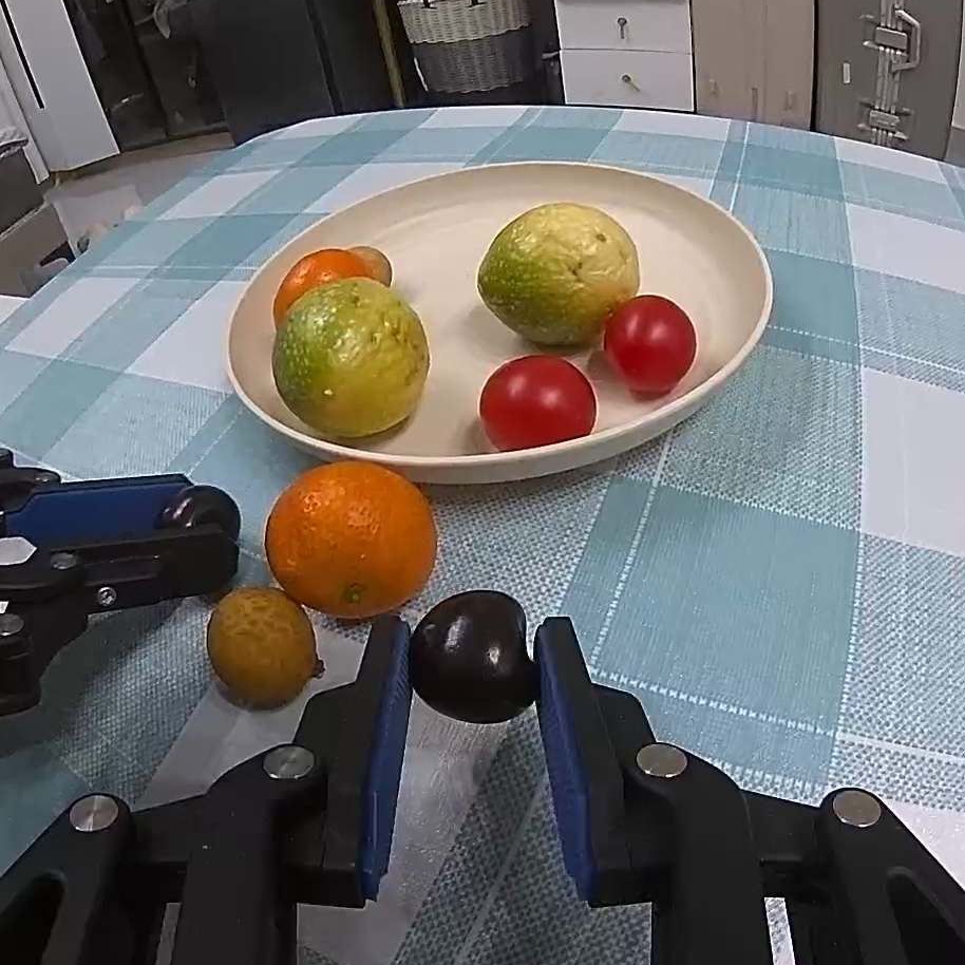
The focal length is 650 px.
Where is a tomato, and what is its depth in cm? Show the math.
Location: (535, 402)
Edges: (479, 412), (593, 389)
Span in the image = sqrt((593 - 479)^2 + (412 - 389)^2) = 116 px
Actual span: about 3.1 cm
Depth = focal length * actual span / span in the image = 650 * 3.1 / 116 = 17.4 cm
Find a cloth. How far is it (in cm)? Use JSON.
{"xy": [941, 560], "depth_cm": 14.4}
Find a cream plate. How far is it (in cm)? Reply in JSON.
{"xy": [436, 226], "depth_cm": 28.9}
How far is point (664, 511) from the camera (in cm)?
17.3
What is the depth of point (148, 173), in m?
2.213
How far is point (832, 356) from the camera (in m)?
0.204
